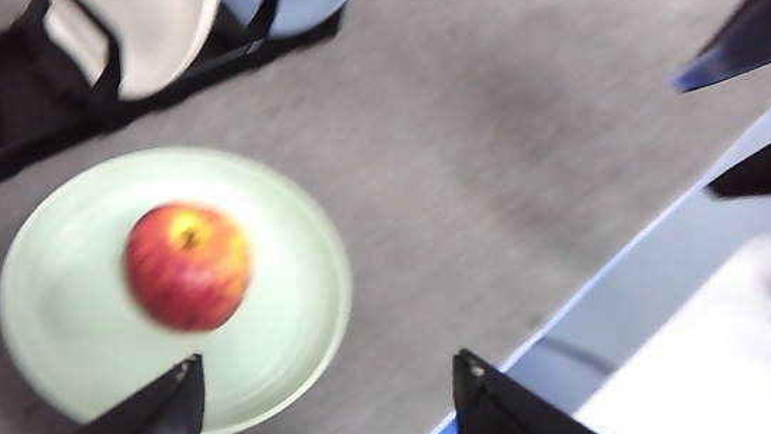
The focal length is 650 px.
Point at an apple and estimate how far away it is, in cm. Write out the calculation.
Pixel: (188, 267)
Edge pixels: (124, 254), (250, 279)
Apparent size = √((250 - 124)² + (279 - 254)²) = 128 px
Real size ≈ 7.1 cm
Depth = focal length × real size / apparent size = 650 × 7.1 / 128 = 36.1 cm
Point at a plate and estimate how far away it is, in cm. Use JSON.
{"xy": [60, 327], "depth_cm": 38.1}
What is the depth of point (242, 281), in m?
0.373
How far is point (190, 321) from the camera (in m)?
0.369
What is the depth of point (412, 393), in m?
0.401
